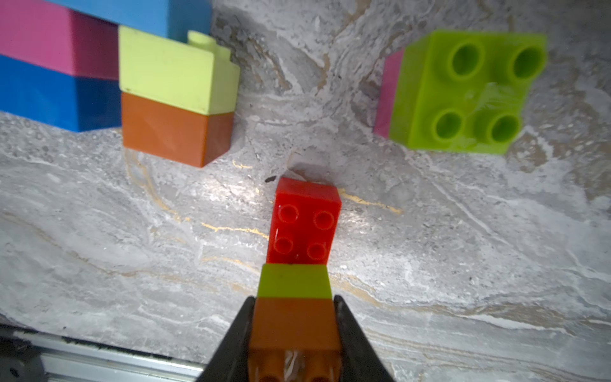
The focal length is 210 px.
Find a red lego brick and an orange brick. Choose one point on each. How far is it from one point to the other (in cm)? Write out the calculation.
Red lego brick: pixel (308, 203), depth ≈ 9.4 cm
Orange brick: pixel (172, 133), depth ≈ 7.7 cm
Offset in the image plane ≈ 5.6 cm
Depth offset = 9.4 − 7.7 = 1.7 cm
Total distance = √(offset in the image plane² + depth offset²) = √(5.6² + 1.7²) = 5.9 cm
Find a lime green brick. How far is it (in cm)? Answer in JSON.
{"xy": [467, 74], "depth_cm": 5.8}
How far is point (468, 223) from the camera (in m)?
0.117
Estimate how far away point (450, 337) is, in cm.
14.5
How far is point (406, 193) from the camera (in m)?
0.113
